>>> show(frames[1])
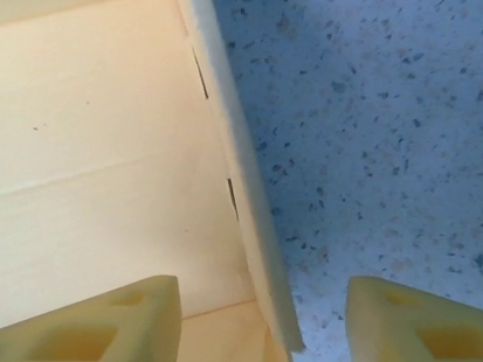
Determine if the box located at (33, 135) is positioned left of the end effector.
Yes
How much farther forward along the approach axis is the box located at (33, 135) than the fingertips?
5.2 cm
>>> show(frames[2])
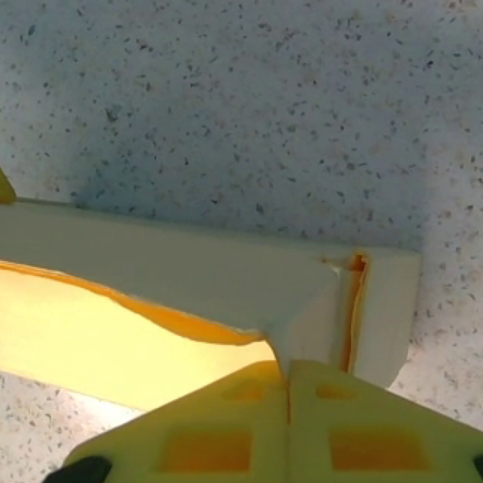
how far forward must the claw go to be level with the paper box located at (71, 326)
2.8 cm
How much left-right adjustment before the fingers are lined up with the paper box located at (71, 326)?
4.6 cm left
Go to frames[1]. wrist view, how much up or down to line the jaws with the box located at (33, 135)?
1.0 cm up
